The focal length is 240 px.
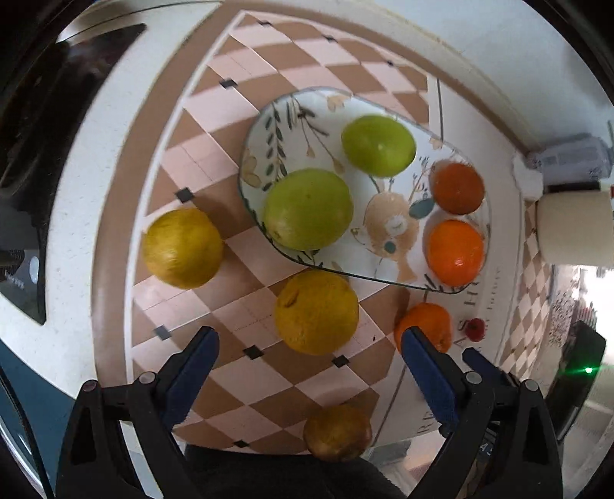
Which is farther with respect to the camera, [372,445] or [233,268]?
[372,445]

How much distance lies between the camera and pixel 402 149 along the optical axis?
0.16m

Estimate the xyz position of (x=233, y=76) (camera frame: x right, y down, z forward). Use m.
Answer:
(-0.075, -0.183, 0.173)

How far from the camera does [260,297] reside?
192 millimetres

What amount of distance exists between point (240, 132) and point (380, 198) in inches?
5.56

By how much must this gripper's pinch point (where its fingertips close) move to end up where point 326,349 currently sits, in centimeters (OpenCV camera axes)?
(1.2, 2.4, 1.8)

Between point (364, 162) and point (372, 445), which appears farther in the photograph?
point (372, 445)

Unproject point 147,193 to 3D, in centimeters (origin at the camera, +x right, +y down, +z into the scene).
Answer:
(-14.0, -5.8, 16.3)

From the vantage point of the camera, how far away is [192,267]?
133 mm

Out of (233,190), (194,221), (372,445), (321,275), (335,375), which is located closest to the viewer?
(194,221)

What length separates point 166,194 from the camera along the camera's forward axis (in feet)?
0.55

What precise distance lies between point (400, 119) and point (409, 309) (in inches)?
7.61

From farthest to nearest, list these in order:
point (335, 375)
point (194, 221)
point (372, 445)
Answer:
1. point (372, 445)
2. point (335, 375)
3. point (194, 221)

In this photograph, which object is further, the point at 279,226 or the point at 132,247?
the point at 132,247

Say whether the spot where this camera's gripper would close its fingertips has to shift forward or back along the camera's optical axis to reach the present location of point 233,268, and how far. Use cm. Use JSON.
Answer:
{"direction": "forward", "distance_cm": 5.5}

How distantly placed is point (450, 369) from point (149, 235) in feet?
0.57

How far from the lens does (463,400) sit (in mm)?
57

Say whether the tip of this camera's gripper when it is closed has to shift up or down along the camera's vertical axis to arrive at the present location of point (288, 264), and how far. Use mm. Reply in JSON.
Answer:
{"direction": "up", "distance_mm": 32}

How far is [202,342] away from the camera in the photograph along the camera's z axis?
0.10 metres

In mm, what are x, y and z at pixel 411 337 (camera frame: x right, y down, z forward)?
(49, 37, 101)

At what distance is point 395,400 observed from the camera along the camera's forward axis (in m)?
0.23

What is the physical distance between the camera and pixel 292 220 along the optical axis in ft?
0.46

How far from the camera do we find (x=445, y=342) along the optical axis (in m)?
0.19

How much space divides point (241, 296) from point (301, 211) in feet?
0.30

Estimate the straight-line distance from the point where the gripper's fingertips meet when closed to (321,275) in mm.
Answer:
41

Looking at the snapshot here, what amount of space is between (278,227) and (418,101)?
0.25m

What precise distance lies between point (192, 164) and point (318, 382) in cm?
23.3
